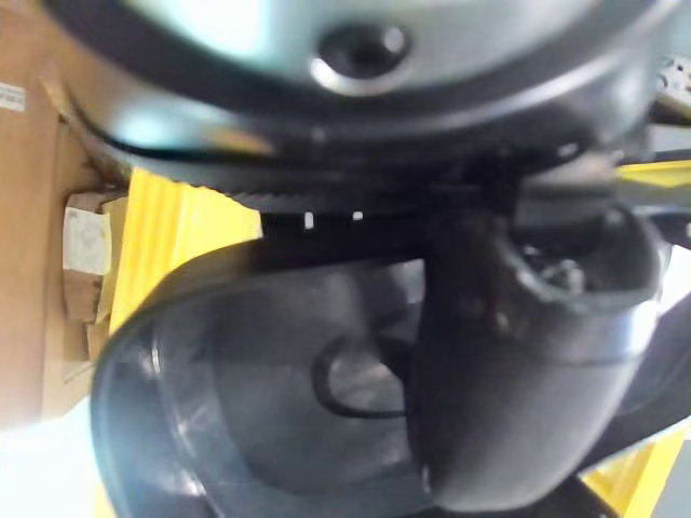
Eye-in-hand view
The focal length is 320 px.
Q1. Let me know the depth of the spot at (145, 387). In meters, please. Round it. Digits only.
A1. 0.08

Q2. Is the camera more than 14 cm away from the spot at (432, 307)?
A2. no

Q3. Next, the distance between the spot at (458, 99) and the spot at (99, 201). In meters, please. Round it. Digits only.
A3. 0.63

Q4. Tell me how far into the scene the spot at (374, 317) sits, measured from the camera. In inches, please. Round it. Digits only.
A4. 3

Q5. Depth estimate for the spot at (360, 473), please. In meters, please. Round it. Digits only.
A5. 0.12

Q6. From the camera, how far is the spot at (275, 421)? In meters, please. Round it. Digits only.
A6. 0.10

